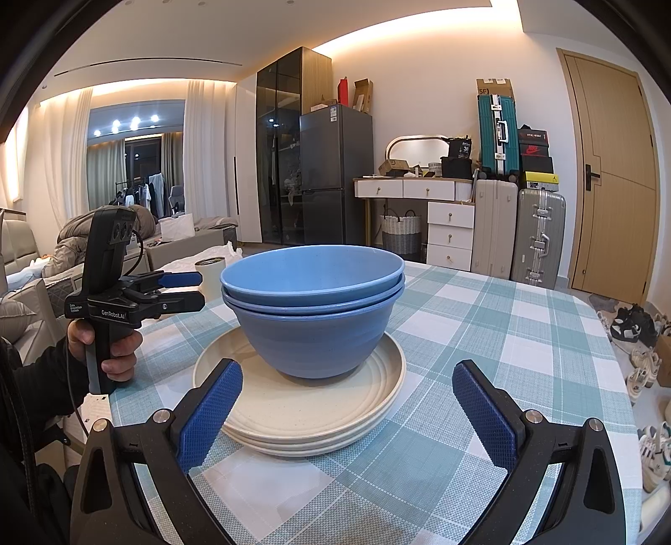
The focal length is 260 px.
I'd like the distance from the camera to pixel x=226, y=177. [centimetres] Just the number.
301
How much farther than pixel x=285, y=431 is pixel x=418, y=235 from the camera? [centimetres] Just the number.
179
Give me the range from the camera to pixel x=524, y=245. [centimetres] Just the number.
138
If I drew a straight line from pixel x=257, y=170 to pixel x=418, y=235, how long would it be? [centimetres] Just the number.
204
